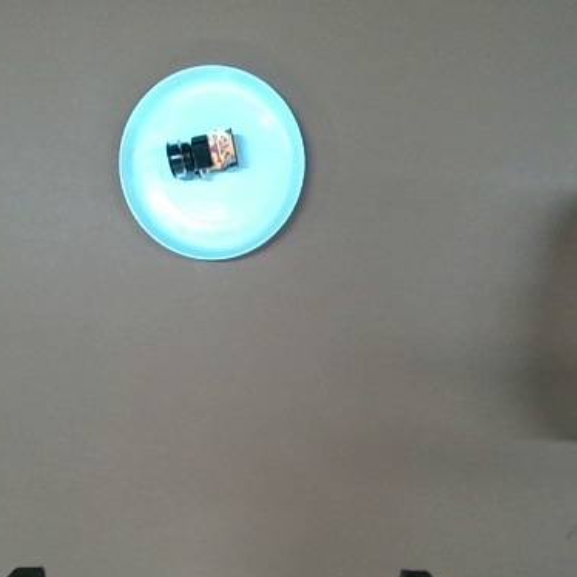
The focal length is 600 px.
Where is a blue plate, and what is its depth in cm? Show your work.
Pixel: (219, 215)
Endpoints: (212, 67), (212, 259)
Span in the image = 259 - 67 = 192 px
Physical span ≈ 18.5 cm
Depth = focal length * physical span / span in the image = 600 * 18.5 / 192 = 57.8 cm
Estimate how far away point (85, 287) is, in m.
0.637
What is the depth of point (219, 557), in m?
0.679
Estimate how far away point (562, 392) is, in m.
0.623
